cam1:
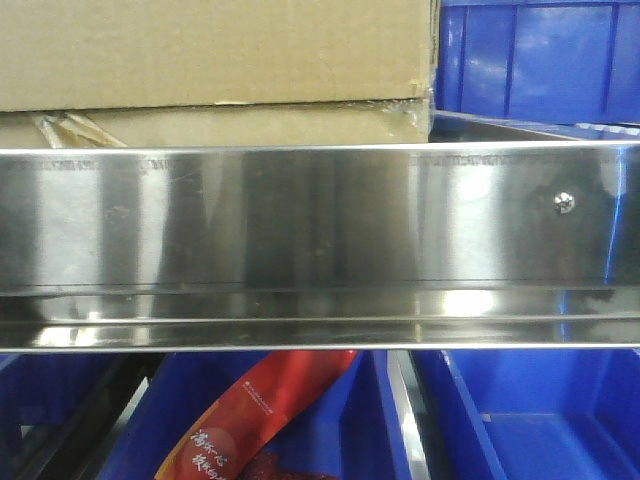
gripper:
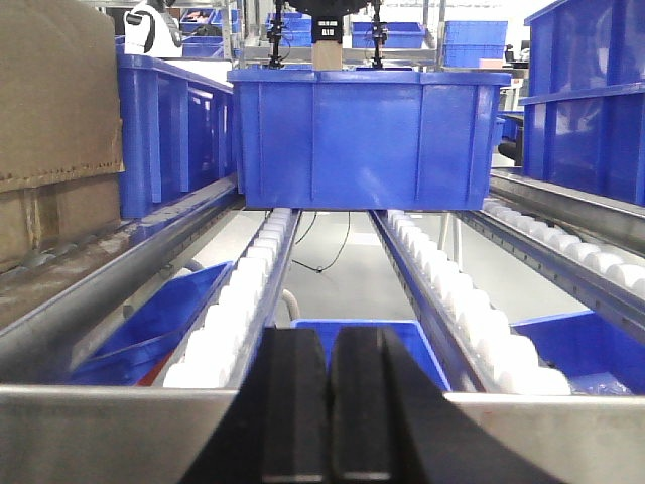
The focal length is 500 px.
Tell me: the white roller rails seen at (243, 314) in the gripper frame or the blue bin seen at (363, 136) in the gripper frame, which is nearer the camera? the white roller rails
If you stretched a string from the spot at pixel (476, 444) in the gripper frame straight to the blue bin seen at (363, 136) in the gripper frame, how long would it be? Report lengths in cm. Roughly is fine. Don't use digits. fifty-eight centimetres
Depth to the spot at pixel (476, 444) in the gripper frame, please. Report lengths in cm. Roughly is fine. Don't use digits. seven centimetres
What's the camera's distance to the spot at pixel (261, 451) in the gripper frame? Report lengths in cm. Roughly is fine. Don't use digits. seven centimetres
